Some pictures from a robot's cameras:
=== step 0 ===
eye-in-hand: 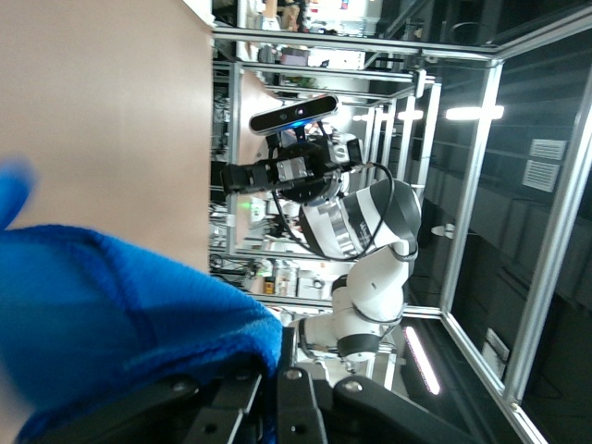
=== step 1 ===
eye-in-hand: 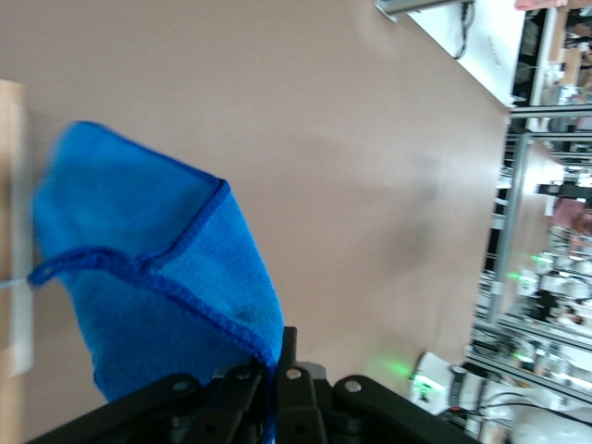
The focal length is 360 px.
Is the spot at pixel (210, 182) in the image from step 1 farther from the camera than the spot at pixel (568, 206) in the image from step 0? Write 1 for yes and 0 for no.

0

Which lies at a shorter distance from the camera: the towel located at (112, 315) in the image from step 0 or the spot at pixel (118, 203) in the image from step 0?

the towel located at (112, 315) in the image from step 0

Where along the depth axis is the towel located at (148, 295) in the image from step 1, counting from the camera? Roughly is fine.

approximately 181mm

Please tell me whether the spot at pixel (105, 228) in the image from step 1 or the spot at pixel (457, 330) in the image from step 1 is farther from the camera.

the spot at pixel (457, 330) in the image from step 1

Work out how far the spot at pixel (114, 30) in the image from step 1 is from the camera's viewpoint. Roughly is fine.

approximately 339mm

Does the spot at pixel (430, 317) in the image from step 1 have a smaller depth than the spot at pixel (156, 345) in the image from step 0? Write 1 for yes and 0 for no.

0

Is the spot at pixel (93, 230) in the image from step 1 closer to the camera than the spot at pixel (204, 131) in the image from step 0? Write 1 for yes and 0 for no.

1

